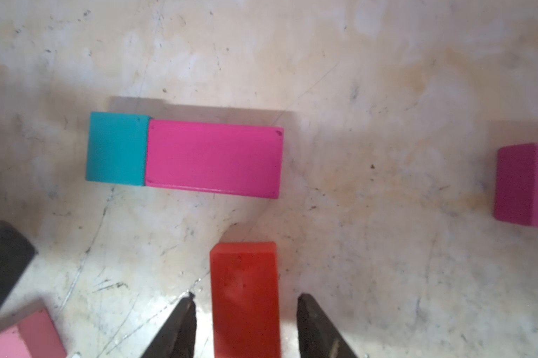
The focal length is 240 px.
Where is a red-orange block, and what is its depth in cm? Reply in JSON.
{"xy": [244, 282], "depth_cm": 10.2}
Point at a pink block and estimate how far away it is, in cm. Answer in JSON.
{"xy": [209, 157], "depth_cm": 10.3}
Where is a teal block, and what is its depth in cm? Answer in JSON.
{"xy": [118, 132], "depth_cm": 10.8}
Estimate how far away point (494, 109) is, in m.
0.10
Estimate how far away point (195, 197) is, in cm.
11.9
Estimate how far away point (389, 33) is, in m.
0.11
